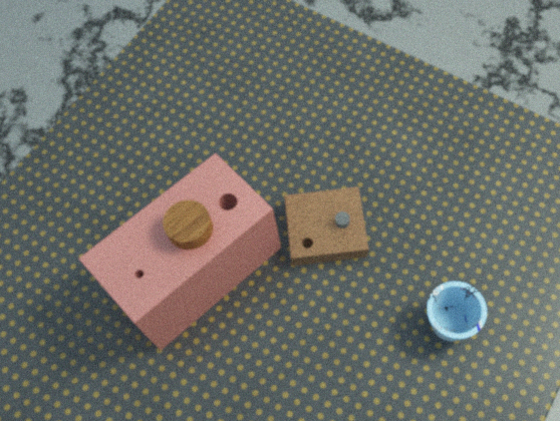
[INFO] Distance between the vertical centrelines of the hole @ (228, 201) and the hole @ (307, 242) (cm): 6 centimetres
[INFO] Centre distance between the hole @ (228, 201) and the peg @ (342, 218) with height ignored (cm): 9 centimetres
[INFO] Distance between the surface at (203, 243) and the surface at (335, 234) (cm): 12 centimetres
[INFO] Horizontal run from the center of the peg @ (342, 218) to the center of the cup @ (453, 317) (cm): 12 centimetres
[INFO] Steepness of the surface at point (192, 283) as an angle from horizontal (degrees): 90 deg
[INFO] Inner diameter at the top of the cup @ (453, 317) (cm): 4 centimetres
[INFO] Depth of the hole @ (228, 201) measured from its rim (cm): 2 centimetres
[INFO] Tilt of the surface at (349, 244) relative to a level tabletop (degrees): 0 deg
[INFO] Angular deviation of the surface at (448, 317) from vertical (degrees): 90 deg
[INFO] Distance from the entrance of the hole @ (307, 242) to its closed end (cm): 1 centimetre
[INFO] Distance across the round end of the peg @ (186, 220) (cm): 3 centimetres
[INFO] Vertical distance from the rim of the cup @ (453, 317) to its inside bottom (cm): 3 centimetres
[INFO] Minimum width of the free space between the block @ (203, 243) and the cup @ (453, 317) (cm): 14 centimetres
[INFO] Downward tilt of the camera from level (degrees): 63 deg
